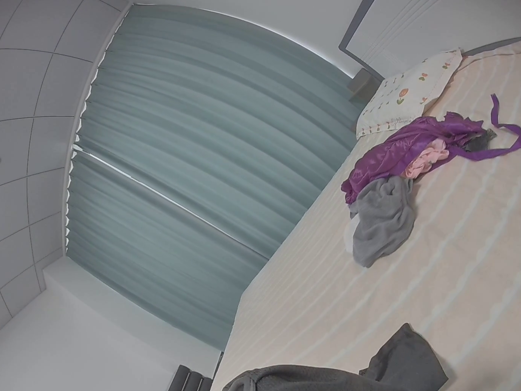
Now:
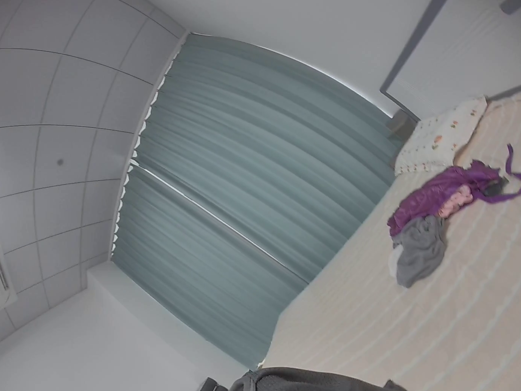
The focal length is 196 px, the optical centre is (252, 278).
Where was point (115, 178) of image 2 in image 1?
[59, 167]
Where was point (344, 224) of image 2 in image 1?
[304, 195]
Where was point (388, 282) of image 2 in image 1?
[344, 259]
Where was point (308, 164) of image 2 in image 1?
[261, 132]
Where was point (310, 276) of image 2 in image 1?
[271, 252]
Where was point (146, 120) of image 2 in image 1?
[87, 101]
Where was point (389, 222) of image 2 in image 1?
[344, 187]
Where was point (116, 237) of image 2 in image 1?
[68, 230]
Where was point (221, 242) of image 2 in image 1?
[175, 224]
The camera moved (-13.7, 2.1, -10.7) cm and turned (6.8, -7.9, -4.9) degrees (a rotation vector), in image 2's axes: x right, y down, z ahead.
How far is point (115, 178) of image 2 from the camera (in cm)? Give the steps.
Match in image 1: (59, 167)
Lens distortion: too large to triangulate
Depth ≈ 197.9 cm
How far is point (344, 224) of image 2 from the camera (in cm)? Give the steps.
Match in image 1: (304, 195)
Lens distortion: too large to triangulate
Depth ≈ 161.8 cm
